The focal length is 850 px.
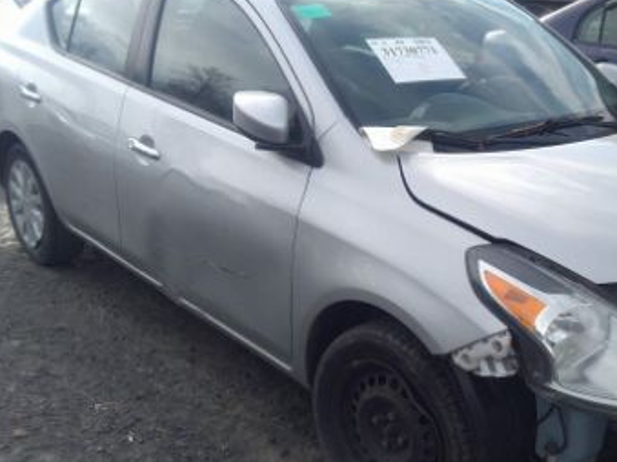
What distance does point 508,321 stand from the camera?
7.22 ft

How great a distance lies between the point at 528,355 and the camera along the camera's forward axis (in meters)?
2.17

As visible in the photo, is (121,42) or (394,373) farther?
(121,42)

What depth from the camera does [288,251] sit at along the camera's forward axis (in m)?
2.88

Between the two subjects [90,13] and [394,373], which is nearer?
[394,373]

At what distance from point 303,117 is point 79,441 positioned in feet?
4.95

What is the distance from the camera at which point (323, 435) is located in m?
2.95

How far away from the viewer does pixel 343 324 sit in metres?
2.82

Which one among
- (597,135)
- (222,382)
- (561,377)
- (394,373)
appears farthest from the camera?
(222,382)

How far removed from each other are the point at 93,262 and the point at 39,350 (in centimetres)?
108

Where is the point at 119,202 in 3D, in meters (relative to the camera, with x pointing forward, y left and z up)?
(3.83, 0.82, 0.12)

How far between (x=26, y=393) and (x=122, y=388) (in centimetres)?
38

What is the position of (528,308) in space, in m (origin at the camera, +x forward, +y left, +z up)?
(2.20, -0.58, -0.20)

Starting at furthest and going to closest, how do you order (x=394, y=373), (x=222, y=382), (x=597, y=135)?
(x=222, y=382) → (x=597, y=135) → (x=394, y=373)

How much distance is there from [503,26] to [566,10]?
284 centimetres

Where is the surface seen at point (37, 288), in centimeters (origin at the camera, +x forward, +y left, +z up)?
(475, 145, -31)

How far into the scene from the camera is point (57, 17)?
4589 mm

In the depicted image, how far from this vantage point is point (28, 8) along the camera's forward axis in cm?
495

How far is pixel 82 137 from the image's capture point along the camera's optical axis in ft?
13.2

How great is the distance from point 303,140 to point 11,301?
7.82 feet

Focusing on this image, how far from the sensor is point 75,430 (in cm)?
338

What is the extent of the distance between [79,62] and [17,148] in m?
0.86
